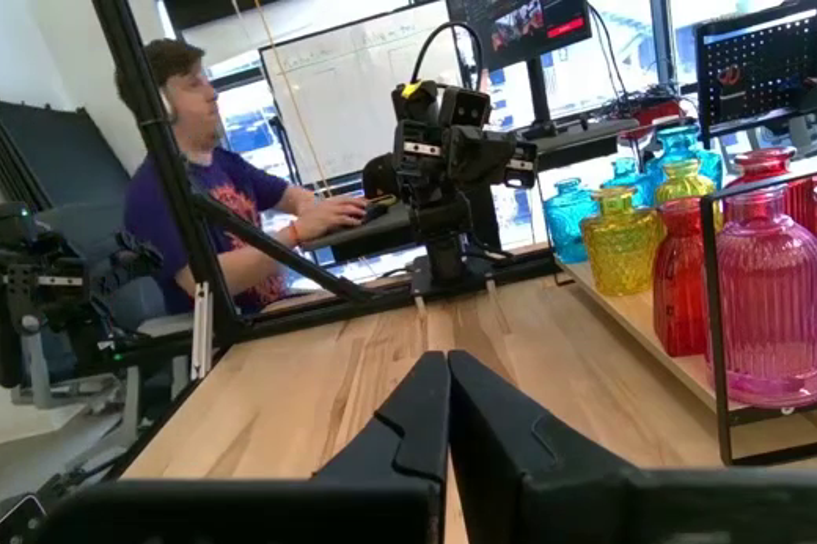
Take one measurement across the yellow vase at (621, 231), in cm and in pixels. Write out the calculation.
Actual span: about 10.4 cm
Edges: (621, 189), (621, 294)
Span in pixels = 294 - 189 = 105 px
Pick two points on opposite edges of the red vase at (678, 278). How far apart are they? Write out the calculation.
Actual span: about 11.6 cm
Edges: (673, 200), (683, 356)
Span in pixels = sqrt((683 - 673)^2 + (356 - 200)^2) = 156 px
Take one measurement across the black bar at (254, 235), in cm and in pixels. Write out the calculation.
Actual span: about 28.9 cm
Edges: (194, 199), (363, 300)
Span in pixels = sqrt((363 - 194)^2 + (300 - 199)^2) = 197 px
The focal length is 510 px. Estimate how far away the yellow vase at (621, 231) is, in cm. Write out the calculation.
Depth = focal length * actual span / span in pixels = 510 * 10.4 / 105 = 50.5 cm
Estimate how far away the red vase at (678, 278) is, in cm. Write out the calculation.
Depth = focal length * actual span / span in pixels = 510 * 11.6 / 156 = 37.9 cm
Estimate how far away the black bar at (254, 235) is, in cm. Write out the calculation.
Depth = focal length * actual span / span in pixels = 510 * 28.9 / 197 = 74.8 cm
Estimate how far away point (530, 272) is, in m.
0.757
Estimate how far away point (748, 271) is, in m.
0.287
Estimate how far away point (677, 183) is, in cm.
49.0
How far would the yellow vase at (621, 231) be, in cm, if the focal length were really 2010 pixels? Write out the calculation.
Depth = focal length * actual span / span in pixels = 2010 * 10.4 / 105 = 199.1 cm
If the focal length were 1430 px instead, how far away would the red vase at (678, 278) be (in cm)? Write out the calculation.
Depth = focal length * actual span / span in pixels = 1430 * 11.6 / 156 = 106.3 cm
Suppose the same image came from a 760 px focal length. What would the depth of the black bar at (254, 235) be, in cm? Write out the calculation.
Depth = focal length * actual span / span in pixels = 760 * 28.9 / 197 = 111.5 cm
